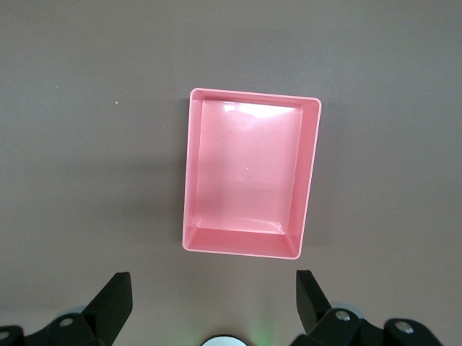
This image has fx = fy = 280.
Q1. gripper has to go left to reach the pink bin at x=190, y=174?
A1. Yes

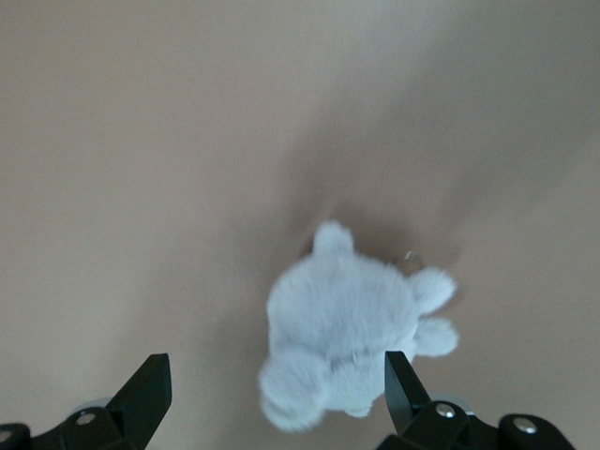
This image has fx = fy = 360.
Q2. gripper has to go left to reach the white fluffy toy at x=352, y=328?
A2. No

